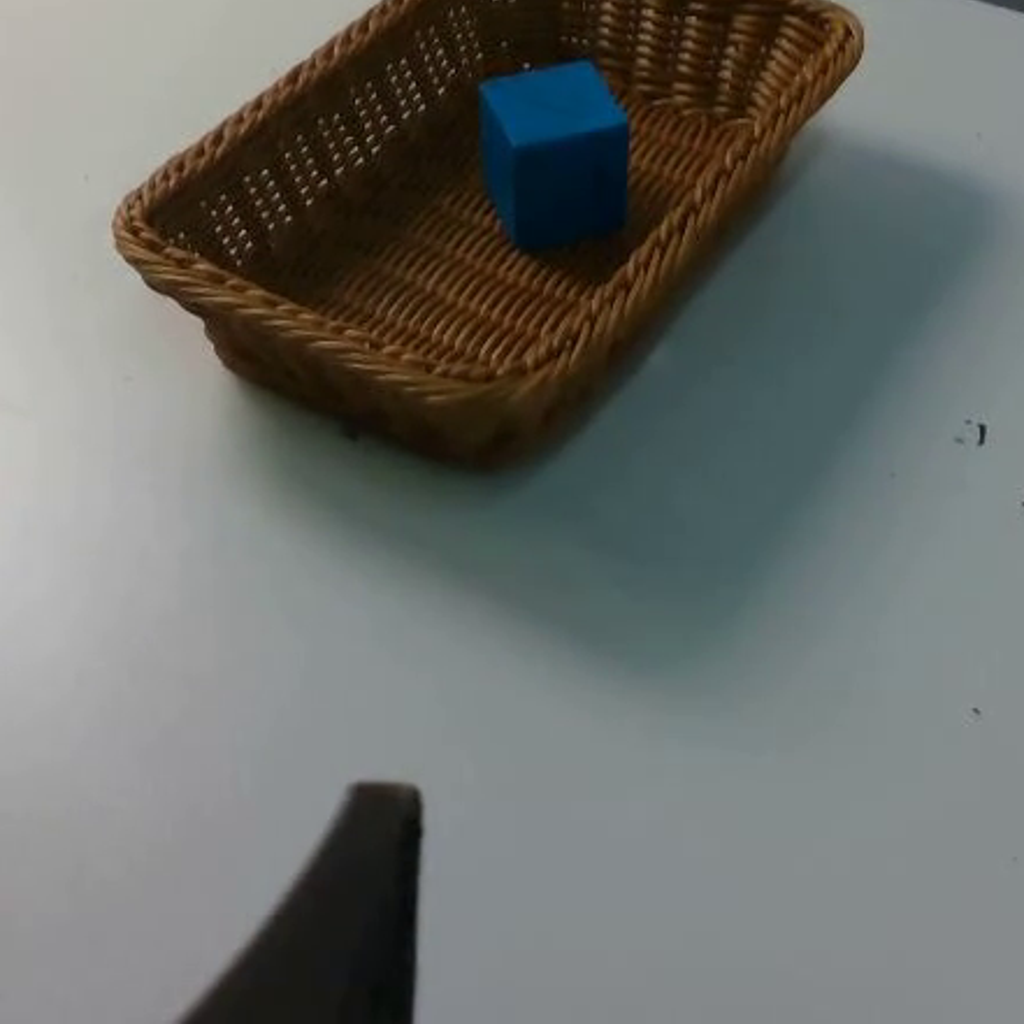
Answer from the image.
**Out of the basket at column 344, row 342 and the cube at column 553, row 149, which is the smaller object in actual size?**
The cube

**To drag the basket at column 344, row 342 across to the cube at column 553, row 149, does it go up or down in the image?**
Up

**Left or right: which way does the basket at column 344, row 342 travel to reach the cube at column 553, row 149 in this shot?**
Right

